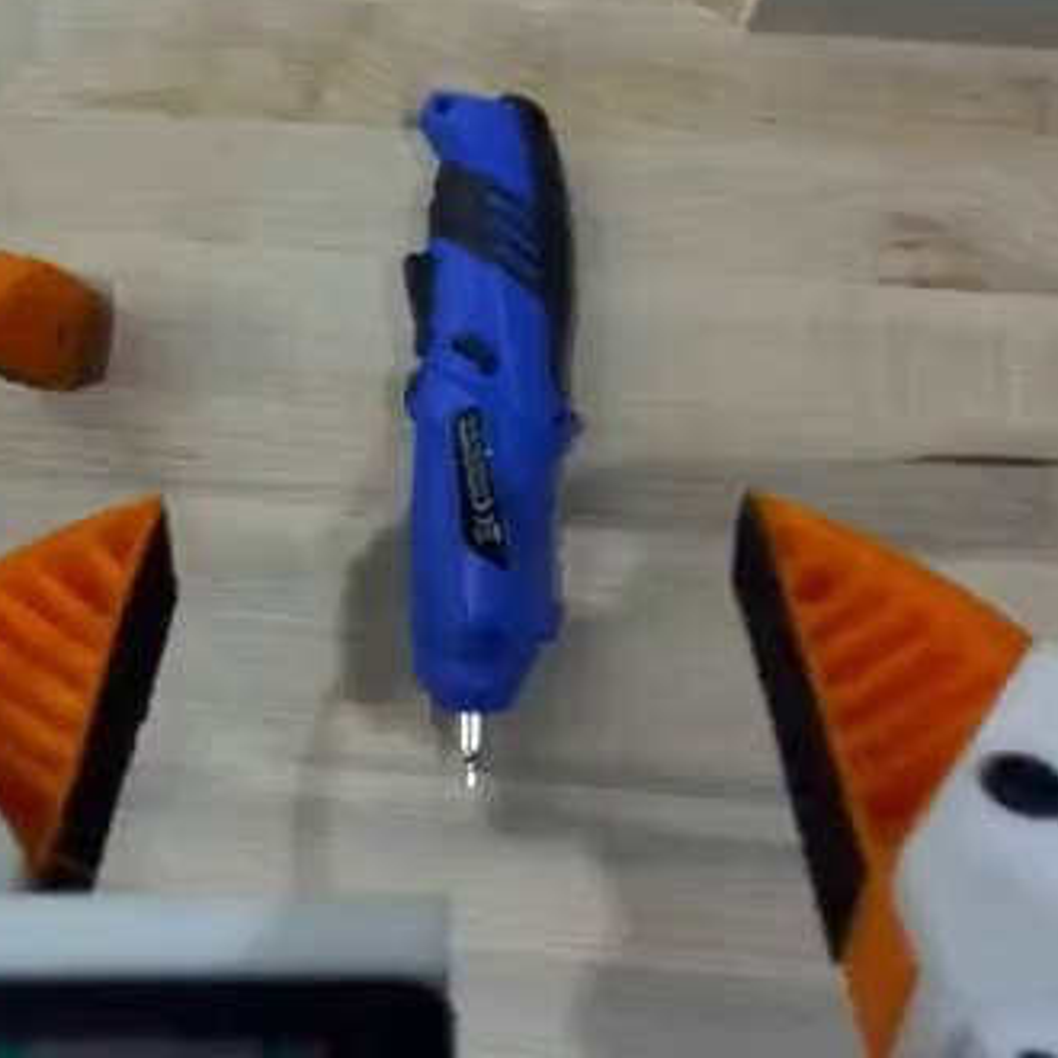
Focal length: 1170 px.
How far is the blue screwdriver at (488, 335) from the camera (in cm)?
38.0
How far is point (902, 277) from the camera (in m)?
0.41
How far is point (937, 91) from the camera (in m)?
0.41
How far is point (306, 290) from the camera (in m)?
0.42
